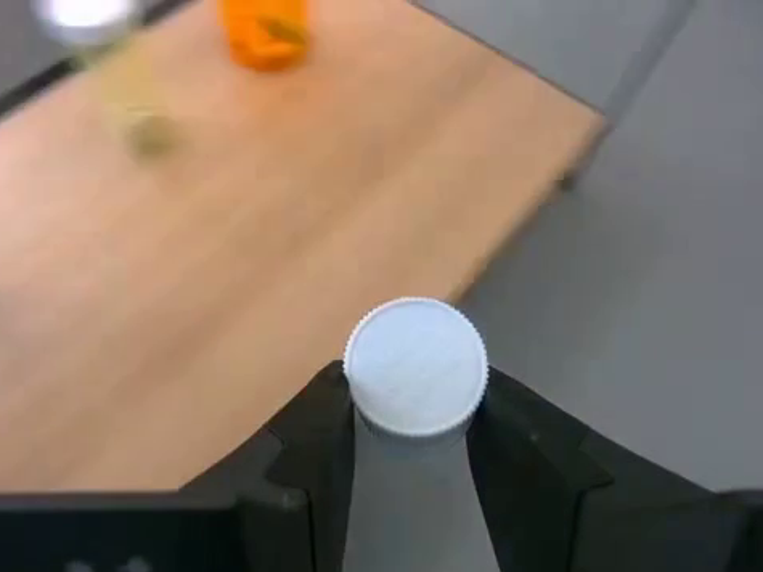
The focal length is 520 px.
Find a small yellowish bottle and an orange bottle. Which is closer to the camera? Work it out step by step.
Small yellowish bottle: at (95, 24), depth ≈ 16.5 cm
Orange bottle: at (264, 23), depth ≈ 22.7 cm
Compare the depths: 16.5 < 22.7
Closer: small yellowish bottle
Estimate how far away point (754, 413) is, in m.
0.222
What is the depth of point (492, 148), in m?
0.219
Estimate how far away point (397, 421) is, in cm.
8.6
